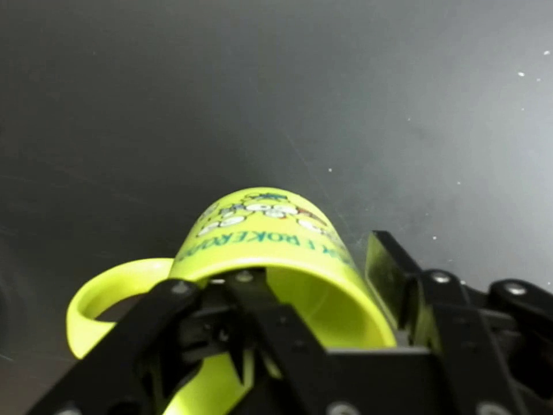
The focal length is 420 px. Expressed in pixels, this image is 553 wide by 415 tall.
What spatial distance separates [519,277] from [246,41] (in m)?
0.18

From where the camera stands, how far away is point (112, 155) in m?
0.21

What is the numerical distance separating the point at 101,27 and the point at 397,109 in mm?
142

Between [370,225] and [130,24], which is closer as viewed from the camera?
[130,24]

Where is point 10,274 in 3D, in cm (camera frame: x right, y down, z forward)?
(-14.6, 3.7, 22.2)

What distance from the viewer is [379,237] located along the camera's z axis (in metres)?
0.17

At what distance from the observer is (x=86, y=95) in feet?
0.65

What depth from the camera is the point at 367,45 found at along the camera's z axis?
196mm

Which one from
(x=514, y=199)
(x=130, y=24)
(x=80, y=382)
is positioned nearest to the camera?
(x=80, y=382)

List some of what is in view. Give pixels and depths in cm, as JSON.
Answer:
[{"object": "mug", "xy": [268, 230], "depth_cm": 14.7}]

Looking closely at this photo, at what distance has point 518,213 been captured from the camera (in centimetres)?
22.1

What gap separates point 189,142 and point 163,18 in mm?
57

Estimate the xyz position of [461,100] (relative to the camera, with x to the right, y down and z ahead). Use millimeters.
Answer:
(85, -50, 205)

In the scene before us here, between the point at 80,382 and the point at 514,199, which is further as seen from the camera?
the point at 514,199

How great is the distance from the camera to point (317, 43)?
0.20 m

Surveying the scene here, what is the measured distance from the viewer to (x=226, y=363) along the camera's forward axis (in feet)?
0.58

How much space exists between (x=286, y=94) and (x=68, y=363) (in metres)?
0.20

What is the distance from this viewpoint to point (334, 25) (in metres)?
0.19
